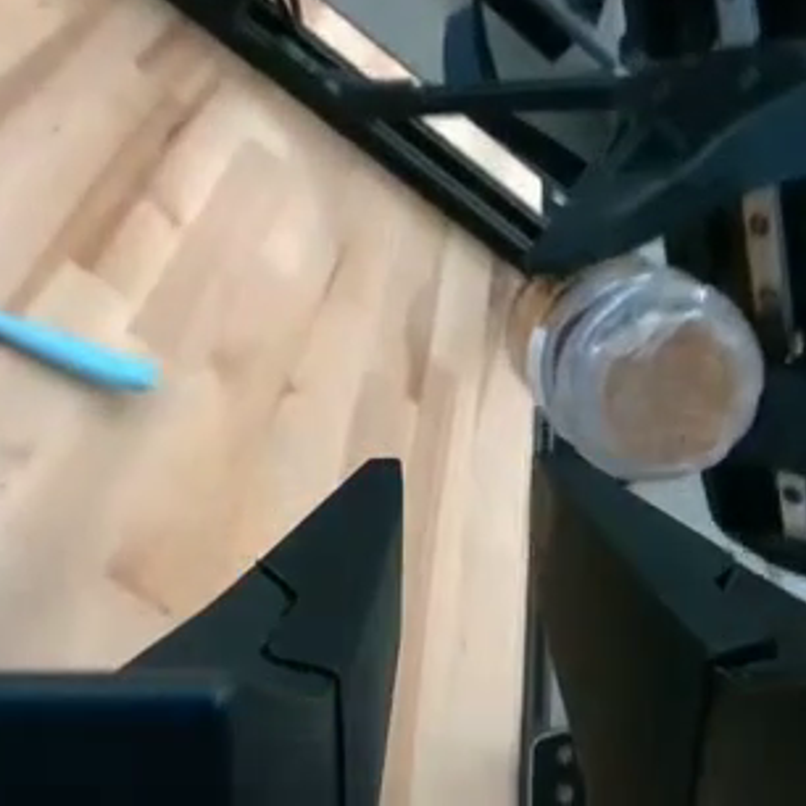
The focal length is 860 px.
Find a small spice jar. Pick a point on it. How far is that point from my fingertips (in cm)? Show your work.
Where the fingertips would meet: pixel (471, 488), depth ~ 11.0 cm
Small spice jar: pixel (633, 343), depth ~ 15.2 cm
Forward = object depth - fingertip depth = 15.2 - 11.0 = 4.2 cm
Right of the fingertips ~ 3.3 cm
Down from the fingertips ~ -1.8 cm
Distance = sqrt(forward**2 + right**2 + down**2) = sqrt(4.2**2 + 3.3**2 + (-1.8)**2) = 5.6 cm
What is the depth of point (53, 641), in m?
0.321
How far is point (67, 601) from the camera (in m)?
0.333
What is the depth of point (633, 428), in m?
0.154
